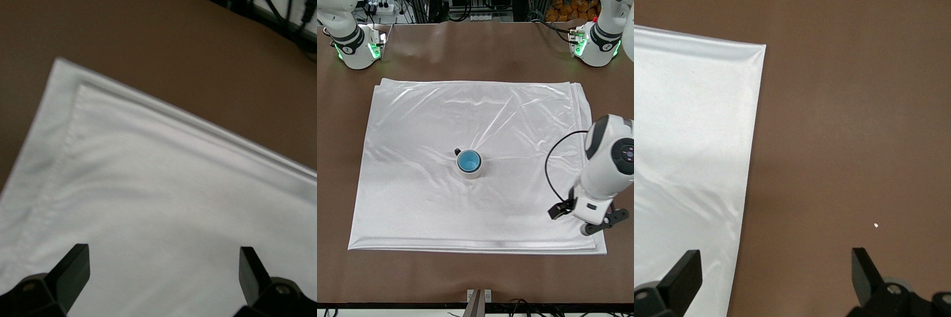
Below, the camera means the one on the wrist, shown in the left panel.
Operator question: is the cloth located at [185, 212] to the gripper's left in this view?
Nope.
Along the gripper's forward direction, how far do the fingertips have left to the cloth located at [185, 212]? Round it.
18 cm.
